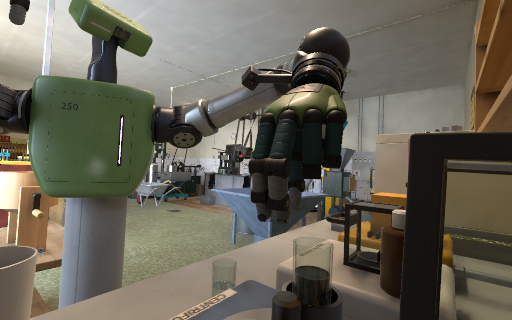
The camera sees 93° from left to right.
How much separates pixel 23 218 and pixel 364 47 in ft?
14.941

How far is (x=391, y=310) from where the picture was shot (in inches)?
11.41

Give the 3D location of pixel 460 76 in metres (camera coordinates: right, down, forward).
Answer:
(4.169, -1.702, 4.952)

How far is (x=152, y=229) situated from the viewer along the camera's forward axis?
420.4cm

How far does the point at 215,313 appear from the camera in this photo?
25.2cm

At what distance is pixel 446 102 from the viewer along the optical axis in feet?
18.102

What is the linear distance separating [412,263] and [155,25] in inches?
171.97

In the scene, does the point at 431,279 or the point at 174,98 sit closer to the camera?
the point at 431,279

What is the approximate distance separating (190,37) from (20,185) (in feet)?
11.543

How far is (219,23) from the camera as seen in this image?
11.465 feet

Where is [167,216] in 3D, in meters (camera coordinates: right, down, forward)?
(-1.940, 1.239, 5.325)

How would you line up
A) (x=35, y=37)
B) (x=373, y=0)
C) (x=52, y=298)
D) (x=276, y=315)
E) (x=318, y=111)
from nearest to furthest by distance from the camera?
(x=276, y=315) < (x=318, y=111) < (x=52, y=298) < (x=373, y=0) < (x=35, y=37)

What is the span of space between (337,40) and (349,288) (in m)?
0.325

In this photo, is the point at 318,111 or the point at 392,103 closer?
the point at 318,111

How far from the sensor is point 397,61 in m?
4.420

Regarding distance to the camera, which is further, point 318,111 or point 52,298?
point 52,298

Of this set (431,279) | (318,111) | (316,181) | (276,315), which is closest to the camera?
(431,279)

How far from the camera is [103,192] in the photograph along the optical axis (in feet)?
2.015

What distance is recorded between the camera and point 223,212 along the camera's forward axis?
19.969 feet

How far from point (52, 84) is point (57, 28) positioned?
457.0 centimetres

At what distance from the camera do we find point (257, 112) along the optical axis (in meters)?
8.725

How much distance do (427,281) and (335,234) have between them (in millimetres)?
873

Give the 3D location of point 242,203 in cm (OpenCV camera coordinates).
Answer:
(-18.2, 58.8, 328.2)
